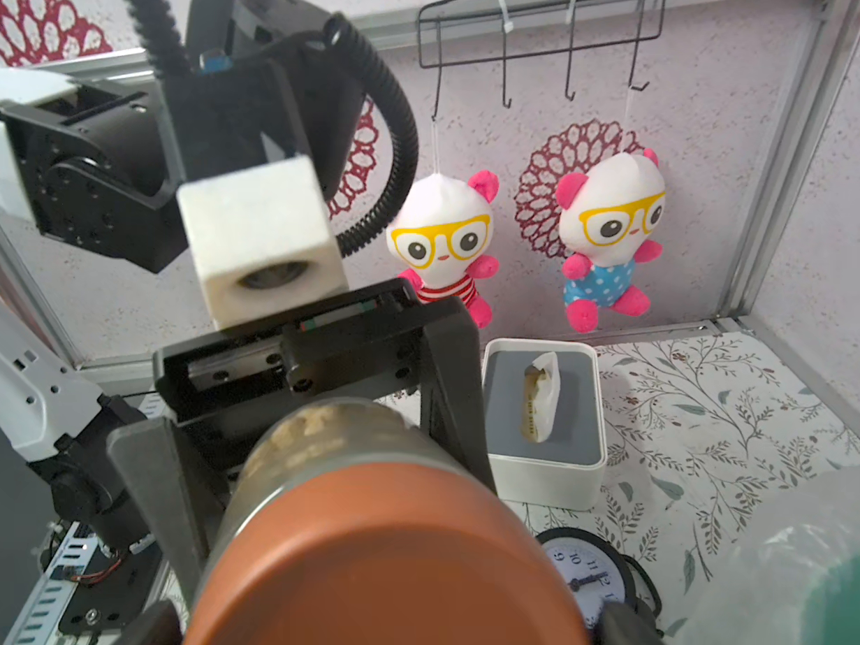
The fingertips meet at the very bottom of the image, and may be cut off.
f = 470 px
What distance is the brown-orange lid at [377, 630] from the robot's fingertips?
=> 1.9 cm
